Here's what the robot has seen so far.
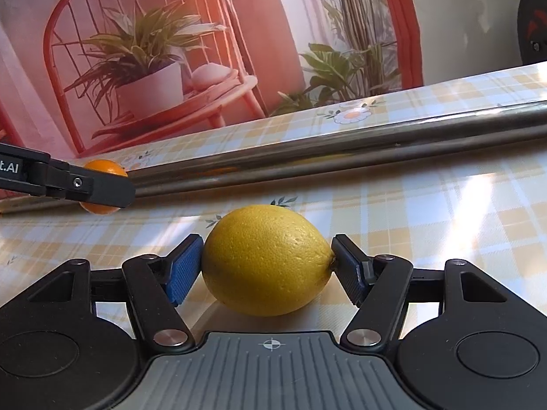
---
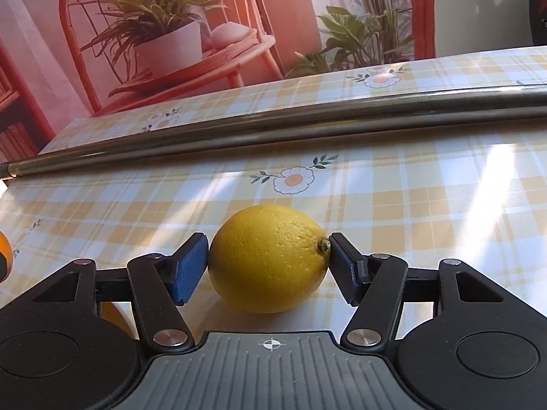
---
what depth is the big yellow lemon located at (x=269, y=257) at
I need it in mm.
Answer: 120
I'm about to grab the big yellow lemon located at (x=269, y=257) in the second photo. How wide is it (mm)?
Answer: 48
